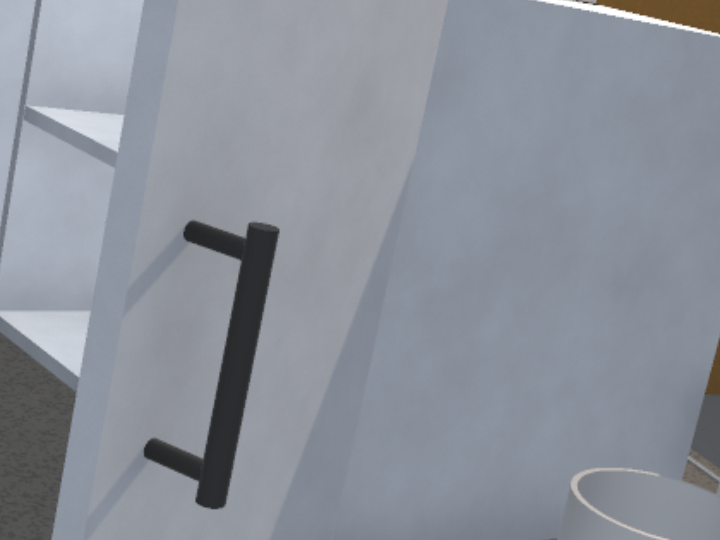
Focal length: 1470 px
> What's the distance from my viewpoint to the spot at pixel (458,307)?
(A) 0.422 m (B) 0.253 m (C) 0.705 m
(C) 0.705 m
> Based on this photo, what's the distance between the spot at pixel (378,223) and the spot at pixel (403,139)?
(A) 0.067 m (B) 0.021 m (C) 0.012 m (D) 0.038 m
(D) 0.038 m
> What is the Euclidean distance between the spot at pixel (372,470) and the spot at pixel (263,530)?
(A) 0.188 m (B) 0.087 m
(B) 0.087 m
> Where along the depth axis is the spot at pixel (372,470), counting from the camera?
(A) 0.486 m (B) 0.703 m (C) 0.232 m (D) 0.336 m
(B) 0.703 m
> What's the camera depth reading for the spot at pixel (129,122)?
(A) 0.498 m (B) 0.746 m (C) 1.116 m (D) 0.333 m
(A) 0.498 m
